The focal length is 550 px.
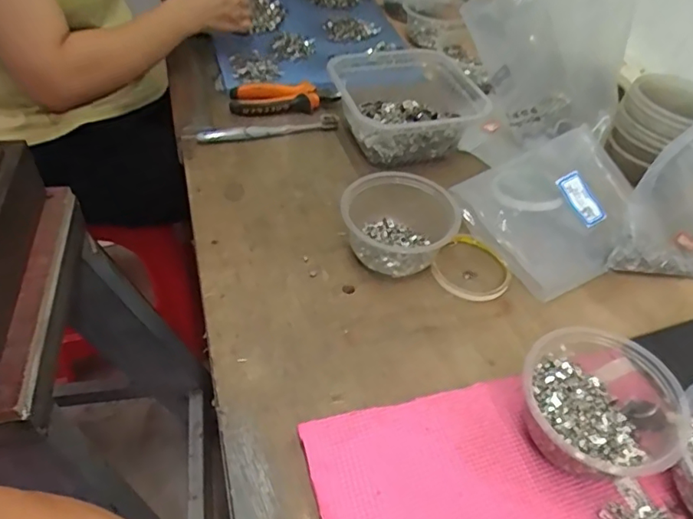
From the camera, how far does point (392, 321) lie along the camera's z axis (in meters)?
0.511

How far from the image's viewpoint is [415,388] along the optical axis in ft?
1.513

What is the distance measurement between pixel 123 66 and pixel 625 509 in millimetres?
776

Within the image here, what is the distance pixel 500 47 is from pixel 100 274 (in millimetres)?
627

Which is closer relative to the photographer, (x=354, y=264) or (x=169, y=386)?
(x=354, y=264)

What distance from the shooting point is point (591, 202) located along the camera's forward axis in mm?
609

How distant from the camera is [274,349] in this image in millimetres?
484

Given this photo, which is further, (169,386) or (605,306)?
(169,386)

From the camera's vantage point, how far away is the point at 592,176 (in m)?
0.644

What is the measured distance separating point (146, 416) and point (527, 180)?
94.7 centimetres

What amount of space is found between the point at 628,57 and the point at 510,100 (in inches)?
7.11

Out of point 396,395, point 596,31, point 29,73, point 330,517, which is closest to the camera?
point 330,517

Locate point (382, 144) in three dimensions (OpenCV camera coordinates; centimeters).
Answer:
(4.3, -13.7, 64.7)

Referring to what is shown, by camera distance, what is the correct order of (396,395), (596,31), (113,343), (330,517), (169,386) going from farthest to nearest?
(169,386), (113,343), (596,31), (396,395), (330,517)

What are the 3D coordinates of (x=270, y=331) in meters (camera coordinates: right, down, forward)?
(-0.068, 0.066, 0.494)

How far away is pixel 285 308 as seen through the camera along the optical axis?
0.511m

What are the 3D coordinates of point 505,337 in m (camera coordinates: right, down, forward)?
(0.147, 0.073, 0.504)

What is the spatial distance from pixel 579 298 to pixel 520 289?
0.062m

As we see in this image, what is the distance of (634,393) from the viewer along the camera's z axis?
1.532ft

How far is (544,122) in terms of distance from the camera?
0.755 m

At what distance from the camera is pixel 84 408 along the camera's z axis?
1.159m

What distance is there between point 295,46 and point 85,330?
0.519m

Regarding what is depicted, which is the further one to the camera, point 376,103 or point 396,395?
point 376,103
